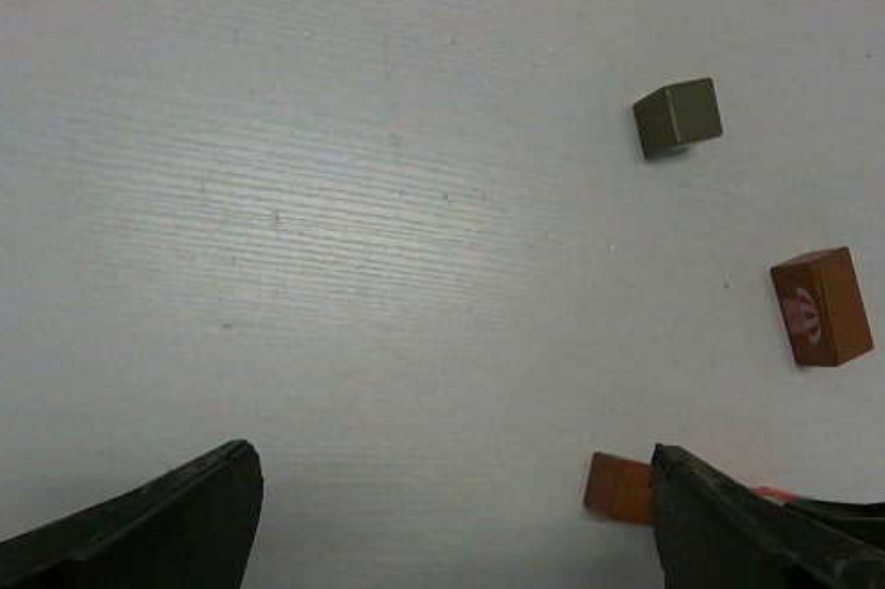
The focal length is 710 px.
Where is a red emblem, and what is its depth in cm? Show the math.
Position in the image: (808, 314)
Edges: (792, 298), (815, 344)
Span in pixels = √((815 - 792)² + (344 - 298)²) = 51 px
Actual span ≈ 2.9 cm
Depth = focal length × actual span / span in pixels = 710 × 2.9 / 51 = 40.4 cm
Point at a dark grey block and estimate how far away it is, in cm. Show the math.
Position in the image: (674, 119)
Edges: (636, 128), (717, 108)
Span in pixels = √((717 - 636)² + (128 - 108)²) = 83 px
Actual span ≈ 4.0 cm
Depth = focal length × actual span / span in pixels = 710 × 4.0 / 83 = 34.2 cm
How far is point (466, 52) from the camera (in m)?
0.334
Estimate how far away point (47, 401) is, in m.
0.286
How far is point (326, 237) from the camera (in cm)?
31.8
